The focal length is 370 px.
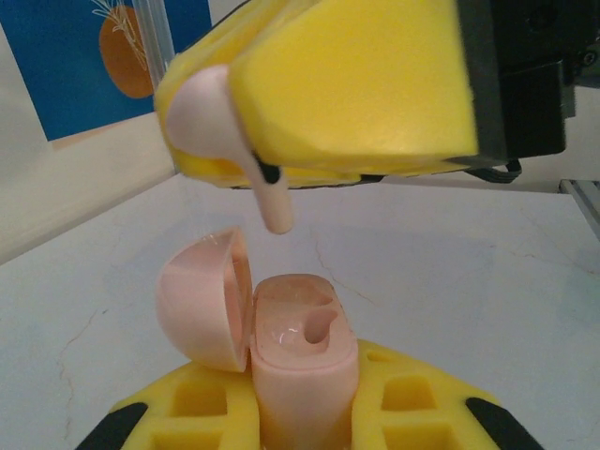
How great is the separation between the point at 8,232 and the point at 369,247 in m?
0.502

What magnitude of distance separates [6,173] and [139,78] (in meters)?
0.309

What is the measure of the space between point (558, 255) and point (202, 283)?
1.465ft

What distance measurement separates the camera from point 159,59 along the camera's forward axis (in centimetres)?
73.5

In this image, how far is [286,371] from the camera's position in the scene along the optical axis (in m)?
0.060

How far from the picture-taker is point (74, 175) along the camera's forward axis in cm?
60.3

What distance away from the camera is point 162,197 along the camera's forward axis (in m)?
0.663

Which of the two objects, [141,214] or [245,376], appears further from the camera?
[141,214]

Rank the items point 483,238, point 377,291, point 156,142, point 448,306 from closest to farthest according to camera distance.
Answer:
1. point 448,306
2. point 377,291
3. point 483,238
4. point 156,142

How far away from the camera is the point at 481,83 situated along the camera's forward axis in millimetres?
65

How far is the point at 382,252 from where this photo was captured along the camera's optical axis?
16.98 inches

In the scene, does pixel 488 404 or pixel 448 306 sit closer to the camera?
pixel 488 404

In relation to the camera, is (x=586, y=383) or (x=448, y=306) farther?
(x=448, y=306)

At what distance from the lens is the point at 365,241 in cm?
46.0

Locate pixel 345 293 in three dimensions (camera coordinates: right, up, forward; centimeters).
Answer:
(4.5, -6.9, 36.8)

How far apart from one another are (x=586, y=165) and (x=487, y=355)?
1.470 feet

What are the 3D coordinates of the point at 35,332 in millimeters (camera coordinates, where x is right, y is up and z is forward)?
(-258, -105, 354)

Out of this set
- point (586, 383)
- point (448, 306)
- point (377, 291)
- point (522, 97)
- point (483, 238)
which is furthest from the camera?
point (483, 238)

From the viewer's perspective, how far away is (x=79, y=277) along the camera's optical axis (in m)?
0.438

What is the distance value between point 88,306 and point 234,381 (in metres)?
0.384

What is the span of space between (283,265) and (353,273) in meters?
0.081

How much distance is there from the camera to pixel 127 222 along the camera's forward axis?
0.572 m

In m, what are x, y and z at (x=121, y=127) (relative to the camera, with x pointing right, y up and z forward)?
(-0.334, 0.181, 0.682)
